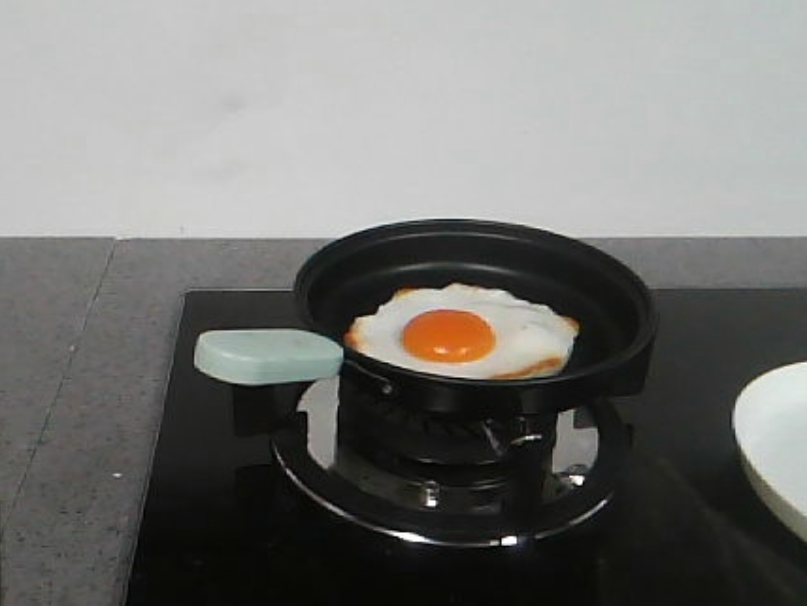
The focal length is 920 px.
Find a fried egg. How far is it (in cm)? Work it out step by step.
Position in the image: (461, 329)
Opposite edges: (363, 316), (572, 346)
Apparent span = √((572 − 363)² + (346 − 316)²) = 211 px
Physical span ≈ 9.8 cm
Depth = focal length × physical span ÷ apparent span = 920 × 9.8 ÷ 211 = 42.7 cm
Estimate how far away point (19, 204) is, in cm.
68.3
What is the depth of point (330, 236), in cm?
71.5
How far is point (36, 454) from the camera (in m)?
0.462
